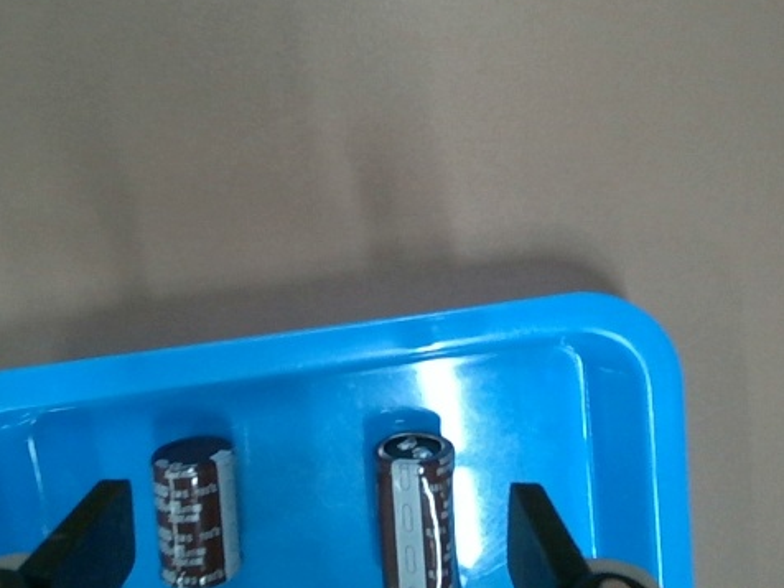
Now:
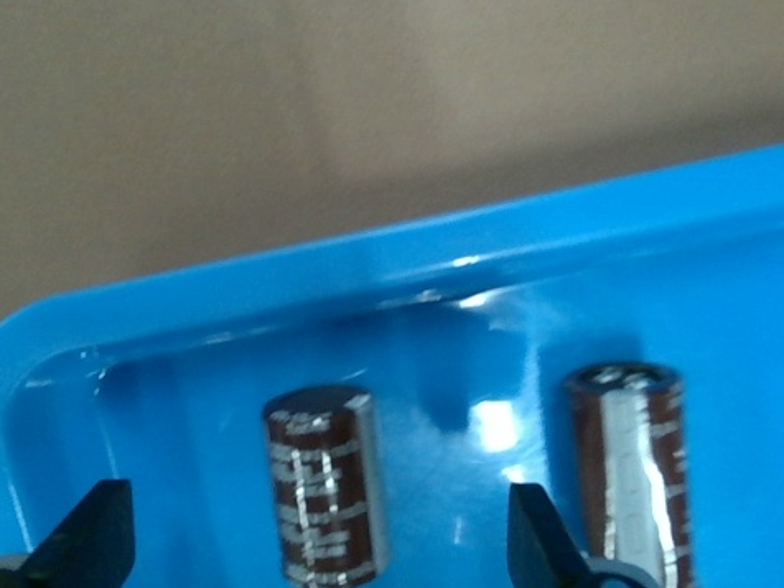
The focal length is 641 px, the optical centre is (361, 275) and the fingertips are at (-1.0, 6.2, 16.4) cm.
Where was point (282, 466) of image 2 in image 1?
[160, 500]
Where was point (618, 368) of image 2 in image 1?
[415, 439]
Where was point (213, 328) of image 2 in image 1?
[118, 397]
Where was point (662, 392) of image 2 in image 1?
[434, 463]
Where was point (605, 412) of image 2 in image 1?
[393, 474]
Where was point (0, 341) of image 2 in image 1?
out of view
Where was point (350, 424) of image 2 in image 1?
[211, 472]
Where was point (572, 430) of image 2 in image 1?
[376, 483]
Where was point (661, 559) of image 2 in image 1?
[427, 577]
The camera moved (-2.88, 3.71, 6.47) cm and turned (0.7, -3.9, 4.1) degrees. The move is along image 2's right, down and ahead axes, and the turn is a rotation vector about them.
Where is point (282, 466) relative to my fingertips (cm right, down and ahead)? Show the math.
Match in image 1: (160, 500)
Lens distortion: small
Without the rotation = (160, 500) rotated by (-0.7, 3.9, -4.1) degrees = (223, 517)
Disparity in x = 223 - 282 = -59 px
Pixels from centre = 223 - 361 = -138 px
Depth = (focal length * move right - pixels from centre * move ahead) / disparity = (641 * (-2.88) - (-138) * 6.47) / (-59) = (-1846.08 - (-892.86)) / (-59) = -953.22 / (-59) = 16.2 cm
Right of the camera = (x - centre x) * depth / focal length = (282 - 361) * 16.2 / 641 = -2.0 cm
Down from the camera = (y - centre y) * depth / focal length = (466 - 275) * 16.2 / 641 = 4.8 cm
From the fingertips = (right, down, depth) - fingertips = (-2.0, 4.8, 16.2) - (-1.0, 6.2, 16.4) = (-1.0, -1.4, -0.2) cm
Between the fingers? maybe
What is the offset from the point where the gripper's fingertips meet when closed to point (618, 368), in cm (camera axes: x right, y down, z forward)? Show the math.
Match in image 1: (415, 439)
Lens distortion: small
Without the rotation = (415, 439) rotated by (-0.7, 3.9, -4.1) degrees = (472, 443)
Disparity in x = 472 - 618 = -146 px
Pixels from centre = 472 - 361 = 111 px
Depth = (focal length * move right - pixels from centre * move ahead) / disparity = (641 * (-2.88) - 111 * 6.47) / (-146) = (-1846.08 - 718.17) / (-146) = -2564.25 / (-146) = 17.6 cm
Right of the camera = (x - centre x) * depth / focal length = (618 - 361) * 17.6 / 641 = 7.1 cm
Down from the camera = (y - centre y) * depth / focal length = (368 - 275) * 17.6 / 641 = 2.6 cm
From the fingertips = (right, down, depth) - fingertips = (7.1, 2.6, 17.6) - (-1.0, 6.2, 16.4) = (8.1, -3.6, 1.2) cm
Between the fingers? no
